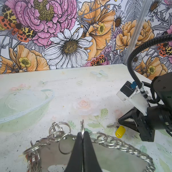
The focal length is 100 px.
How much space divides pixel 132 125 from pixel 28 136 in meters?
0.32

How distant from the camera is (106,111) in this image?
40.7 centimetres

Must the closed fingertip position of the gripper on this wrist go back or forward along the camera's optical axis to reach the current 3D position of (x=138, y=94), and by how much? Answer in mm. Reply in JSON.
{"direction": "forward", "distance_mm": 176}

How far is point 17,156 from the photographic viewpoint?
24.2 cm

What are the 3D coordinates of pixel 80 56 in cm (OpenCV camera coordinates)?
(-4.4, -20.6, 70.9)

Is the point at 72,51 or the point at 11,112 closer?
the point at 11,112

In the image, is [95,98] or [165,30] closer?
[95,98]

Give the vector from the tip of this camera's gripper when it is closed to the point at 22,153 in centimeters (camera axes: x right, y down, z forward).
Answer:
(-15.9, 11.4, 15.1)

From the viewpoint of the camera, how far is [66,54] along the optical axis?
65.1 centimetres

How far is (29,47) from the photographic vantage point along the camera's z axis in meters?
0.53

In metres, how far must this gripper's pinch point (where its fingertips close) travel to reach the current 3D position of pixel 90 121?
0.27

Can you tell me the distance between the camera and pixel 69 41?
0.62m

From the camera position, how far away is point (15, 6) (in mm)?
422

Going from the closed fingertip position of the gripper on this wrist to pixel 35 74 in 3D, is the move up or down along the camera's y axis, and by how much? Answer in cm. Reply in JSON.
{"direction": "up", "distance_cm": 11.0}

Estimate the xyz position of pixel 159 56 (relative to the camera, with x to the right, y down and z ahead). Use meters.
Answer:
(0.534, -0.200, 0.714)

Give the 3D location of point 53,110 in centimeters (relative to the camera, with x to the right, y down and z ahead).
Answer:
(-12.5, 8.7, 36.9)

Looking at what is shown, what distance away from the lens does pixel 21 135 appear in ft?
0.93

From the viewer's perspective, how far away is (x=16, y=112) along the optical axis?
336 mm

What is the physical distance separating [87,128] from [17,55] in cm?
52.3

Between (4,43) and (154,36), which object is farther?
(154,36)

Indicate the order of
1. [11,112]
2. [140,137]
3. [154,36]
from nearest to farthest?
1. [140,137]
2. [11,112]
3. [154,36]

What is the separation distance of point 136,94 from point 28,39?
571 mm

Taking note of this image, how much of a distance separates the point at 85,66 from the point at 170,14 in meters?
0.64

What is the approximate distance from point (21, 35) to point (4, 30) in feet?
0.23

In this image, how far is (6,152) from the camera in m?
0.24

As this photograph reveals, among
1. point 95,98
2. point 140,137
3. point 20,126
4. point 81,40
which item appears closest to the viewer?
point 140,137

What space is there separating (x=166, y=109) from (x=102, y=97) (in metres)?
0.27
